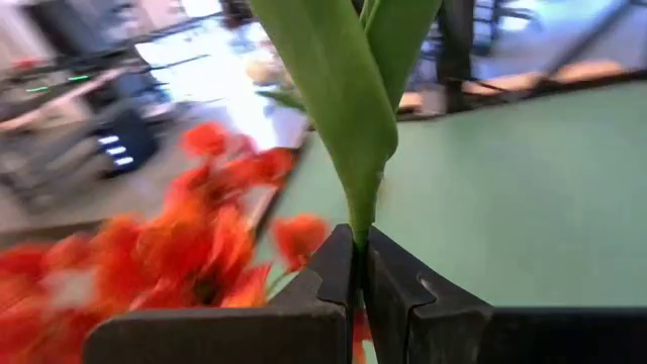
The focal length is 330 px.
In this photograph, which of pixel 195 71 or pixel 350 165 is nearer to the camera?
pixel 350 165

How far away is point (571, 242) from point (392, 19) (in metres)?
0.47

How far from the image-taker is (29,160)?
259.5cm

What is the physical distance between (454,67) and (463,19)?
96mm

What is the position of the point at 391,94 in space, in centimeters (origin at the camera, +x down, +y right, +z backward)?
(-2.4, 1.7, -8.7)

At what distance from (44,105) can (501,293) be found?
3.44 m

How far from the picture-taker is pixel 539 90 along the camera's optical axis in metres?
0.71

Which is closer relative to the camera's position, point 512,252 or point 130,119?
point 512,252

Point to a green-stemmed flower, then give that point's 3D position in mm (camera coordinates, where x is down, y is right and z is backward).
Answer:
(344, 92), at (-22, 4, -80)

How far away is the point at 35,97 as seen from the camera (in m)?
2.67

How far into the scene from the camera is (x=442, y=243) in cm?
47.8

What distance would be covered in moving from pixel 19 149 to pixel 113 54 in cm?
130.7

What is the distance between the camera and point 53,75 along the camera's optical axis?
9.931ft

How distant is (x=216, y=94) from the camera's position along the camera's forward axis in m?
3.98

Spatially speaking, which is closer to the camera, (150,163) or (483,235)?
(483,235)

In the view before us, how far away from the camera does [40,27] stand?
3.02 metres

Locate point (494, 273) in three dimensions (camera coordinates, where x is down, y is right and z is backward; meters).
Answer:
(0.114, 0.216, -0.418)

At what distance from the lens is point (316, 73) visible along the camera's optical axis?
7.8cm
